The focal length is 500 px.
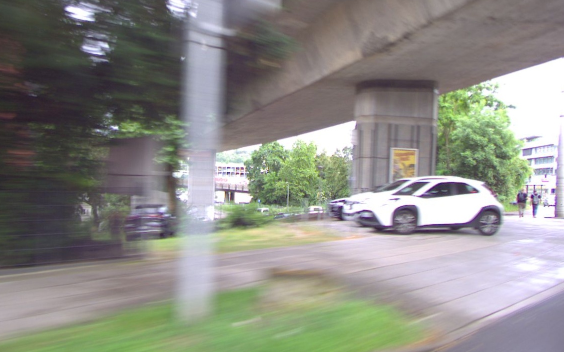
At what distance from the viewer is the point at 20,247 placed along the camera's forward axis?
6.82 meters

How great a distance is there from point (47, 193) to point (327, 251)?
498 cm

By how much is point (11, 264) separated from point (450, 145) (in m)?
45.2

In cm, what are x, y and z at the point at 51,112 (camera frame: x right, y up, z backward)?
(-371, 99, -762)

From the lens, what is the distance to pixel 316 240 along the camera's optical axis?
11196 mm

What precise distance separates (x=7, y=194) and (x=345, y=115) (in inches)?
1349

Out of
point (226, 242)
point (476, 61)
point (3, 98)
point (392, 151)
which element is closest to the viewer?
point (3, 98)

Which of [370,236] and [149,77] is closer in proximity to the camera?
[149,77]

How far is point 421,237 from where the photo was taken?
12.5 metres

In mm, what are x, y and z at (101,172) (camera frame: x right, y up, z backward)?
(-3007, 69, -7968)

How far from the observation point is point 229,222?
18.3 m

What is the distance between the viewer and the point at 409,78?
2493 cm

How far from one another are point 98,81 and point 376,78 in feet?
64.8

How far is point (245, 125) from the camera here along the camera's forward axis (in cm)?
4472

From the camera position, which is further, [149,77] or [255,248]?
[255,248]

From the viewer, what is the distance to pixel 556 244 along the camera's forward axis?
12.0m

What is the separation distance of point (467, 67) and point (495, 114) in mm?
21750

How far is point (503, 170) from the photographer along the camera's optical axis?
45.9 metres

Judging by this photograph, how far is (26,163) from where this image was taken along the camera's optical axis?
22.0 feet

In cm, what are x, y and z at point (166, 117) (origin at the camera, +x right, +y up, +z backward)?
(-253, 124, -1062)

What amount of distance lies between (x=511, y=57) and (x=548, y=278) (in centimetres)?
1568

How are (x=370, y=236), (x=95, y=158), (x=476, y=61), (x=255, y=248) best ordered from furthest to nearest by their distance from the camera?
(x=476, y=61)
(x=370, y=236)
(x=255, y=248)
(x=95, y=158)

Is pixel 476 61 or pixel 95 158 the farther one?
pixel 476 61
